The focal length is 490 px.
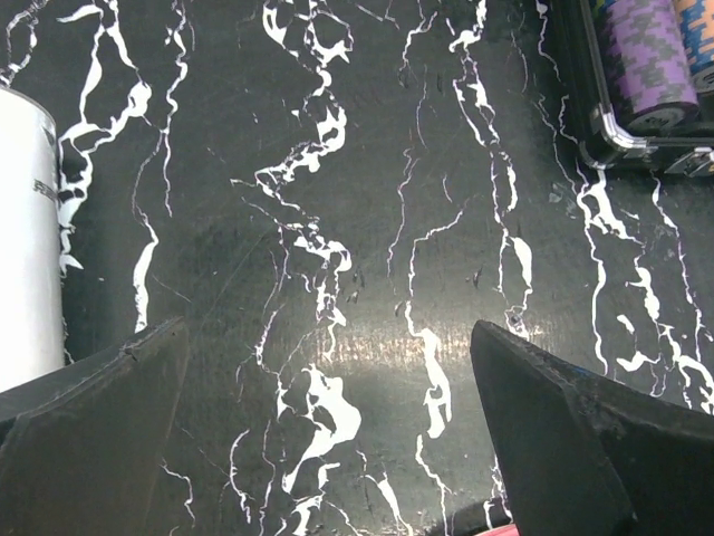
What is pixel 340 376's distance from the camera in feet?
0.77

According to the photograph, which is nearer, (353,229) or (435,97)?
(353,229)

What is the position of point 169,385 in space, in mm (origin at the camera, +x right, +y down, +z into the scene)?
(-53, 33, 133)

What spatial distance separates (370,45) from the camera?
0.29 m

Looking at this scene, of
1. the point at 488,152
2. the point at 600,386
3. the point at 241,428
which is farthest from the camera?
the point at 488,152

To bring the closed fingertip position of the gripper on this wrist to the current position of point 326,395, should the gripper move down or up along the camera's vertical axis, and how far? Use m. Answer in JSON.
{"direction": "down", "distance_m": 0.043}

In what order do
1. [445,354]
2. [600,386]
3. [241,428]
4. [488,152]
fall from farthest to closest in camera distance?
[488,152], [445,354], [241,428], [600,386]

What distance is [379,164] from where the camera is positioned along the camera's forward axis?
0.27 metres

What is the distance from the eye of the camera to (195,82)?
265 mm

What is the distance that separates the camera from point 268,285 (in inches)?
9.54

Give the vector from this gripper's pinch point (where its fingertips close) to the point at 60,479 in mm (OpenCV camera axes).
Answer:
(-42, 17, -70)

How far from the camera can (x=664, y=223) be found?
28.2 cm

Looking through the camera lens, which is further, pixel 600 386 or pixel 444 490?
pixel 444 490

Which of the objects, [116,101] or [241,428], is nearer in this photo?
[241,428]

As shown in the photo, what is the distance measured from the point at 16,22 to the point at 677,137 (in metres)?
0.36

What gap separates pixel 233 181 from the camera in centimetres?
25.3

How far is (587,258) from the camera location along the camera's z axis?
10.63 inches

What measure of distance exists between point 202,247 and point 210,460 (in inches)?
4.04

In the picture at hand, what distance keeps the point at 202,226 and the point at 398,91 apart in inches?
5.34

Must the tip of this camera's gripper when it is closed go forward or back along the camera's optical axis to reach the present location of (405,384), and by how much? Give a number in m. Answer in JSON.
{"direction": "forward", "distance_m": 0.090}

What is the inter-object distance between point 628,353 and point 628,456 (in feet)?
0.70

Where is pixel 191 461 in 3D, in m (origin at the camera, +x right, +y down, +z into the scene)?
(-0.076, 0.089, 0.217)

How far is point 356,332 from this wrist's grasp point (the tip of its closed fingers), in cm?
9.5

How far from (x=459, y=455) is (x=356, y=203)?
0.14 m

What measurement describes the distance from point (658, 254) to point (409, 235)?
143 mm

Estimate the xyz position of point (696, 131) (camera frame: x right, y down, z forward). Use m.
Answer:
(0.173, -0.070, 0.253)

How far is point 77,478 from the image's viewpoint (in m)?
0.09
